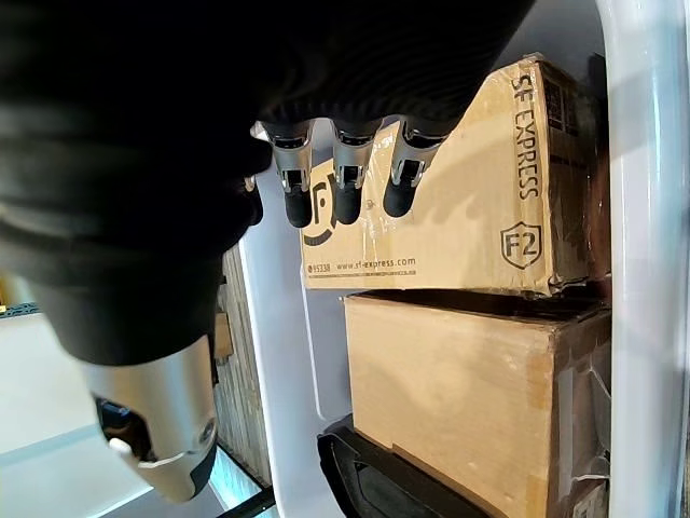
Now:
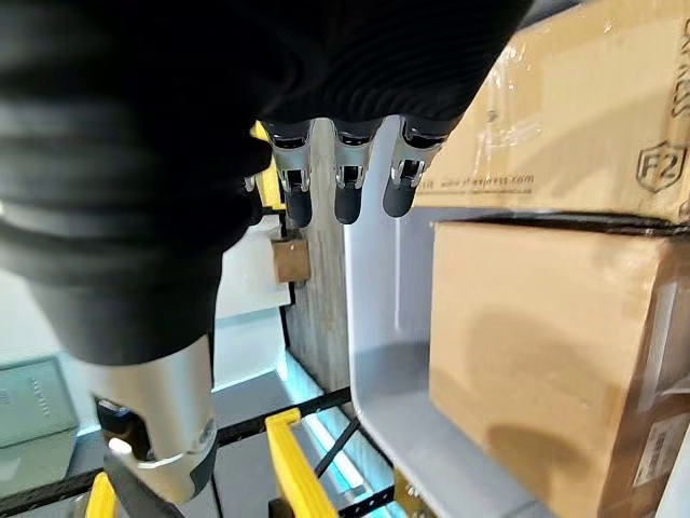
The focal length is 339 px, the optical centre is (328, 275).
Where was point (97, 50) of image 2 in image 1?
on the gripper
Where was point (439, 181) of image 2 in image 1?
[335, 264]
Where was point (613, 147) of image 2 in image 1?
[477, 229]
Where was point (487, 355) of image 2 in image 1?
[411, 440]
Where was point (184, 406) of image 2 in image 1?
on the gripper
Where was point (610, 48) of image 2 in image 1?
[457, 142]
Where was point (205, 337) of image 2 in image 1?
on the gripper
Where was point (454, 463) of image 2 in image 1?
out of view
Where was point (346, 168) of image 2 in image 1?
on the gripper
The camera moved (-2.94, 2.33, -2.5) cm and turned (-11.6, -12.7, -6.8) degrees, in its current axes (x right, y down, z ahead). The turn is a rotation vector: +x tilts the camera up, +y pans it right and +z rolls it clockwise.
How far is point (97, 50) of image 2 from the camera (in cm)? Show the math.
Same point in image 1: it moves with the camera, so can't triangulate
Depth ≈ 3.9 cm
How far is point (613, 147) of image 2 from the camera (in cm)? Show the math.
Same point in image 1: (477, 229)
Lens distortion: small
With the camera's turn undone = (477, 229) rotated by (11.6, 12.7, 6.8) degrees = (599, 171)
Disparity in y = 171 − 147 = 24 px
Pixels from centre = 171 − 275 = -104 px
Depth = (focal length × move down − pixels from centre × move ahead) ÷ disparity = (339 × 2.33 − (-104) × (-2.5)) ÷ 24 = (789.87 − 260) ÷ 24 = 529.87 ÷ 24 = 22.1 cm
